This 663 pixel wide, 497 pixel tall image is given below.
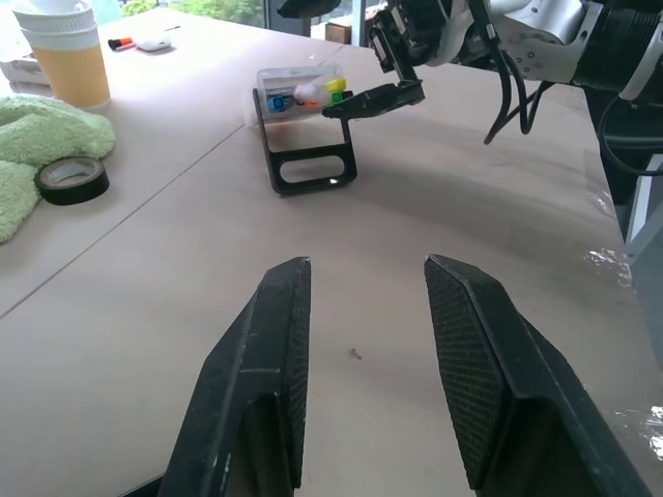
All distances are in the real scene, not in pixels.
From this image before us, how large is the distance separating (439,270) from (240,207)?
0.879ft

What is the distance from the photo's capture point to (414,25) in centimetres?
29.0

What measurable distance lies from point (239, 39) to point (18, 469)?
0.67 meters

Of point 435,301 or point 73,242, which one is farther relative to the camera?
point 73,242

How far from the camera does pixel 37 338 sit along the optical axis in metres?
0.23

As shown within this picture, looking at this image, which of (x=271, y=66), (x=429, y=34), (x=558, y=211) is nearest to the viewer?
(x=429, y=34)

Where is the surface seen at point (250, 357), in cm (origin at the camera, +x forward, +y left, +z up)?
(6.5, 1.3, -1.7)

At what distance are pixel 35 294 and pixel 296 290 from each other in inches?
9.94

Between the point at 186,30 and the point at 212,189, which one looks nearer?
the point at 212,189

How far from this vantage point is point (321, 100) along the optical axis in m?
0.34

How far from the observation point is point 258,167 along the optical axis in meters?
0.39

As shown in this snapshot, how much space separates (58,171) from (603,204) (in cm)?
47.9

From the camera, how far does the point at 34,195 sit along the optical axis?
310mm

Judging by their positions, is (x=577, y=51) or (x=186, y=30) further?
(x=186, y=30)

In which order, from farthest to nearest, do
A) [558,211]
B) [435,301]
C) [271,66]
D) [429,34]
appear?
1. [271,66]
2. [558,211]
3. [429,34]
4. [435,301]

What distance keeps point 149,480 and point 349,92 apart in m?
0.30

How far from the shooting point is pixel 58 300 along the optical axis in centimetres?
25.1

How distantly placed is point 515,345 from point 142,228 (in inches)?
11.92

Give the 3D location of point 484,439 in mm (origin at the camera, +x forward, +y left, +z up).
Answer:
(67, -25, -32)

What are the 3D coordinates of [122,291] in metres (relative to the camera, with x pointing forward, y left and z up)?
(0.262, 0.135, -0.028)

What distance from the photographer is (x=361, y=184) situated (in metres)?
0.38

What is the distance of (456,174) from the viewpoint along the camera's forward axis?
1.305ft

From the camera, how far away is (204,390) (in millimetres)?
63
